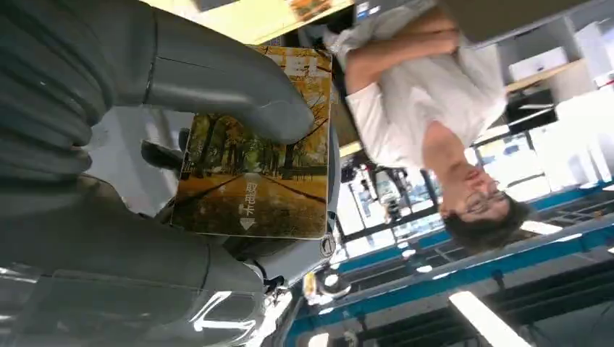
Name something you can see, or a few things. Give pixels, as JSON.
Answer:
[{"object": "card", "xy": [253, 144]}]

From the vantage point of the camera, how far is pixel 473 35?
210 millimetres

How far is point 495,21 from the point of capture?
0.209m

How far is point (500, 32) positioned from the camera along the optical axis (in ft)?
0.674
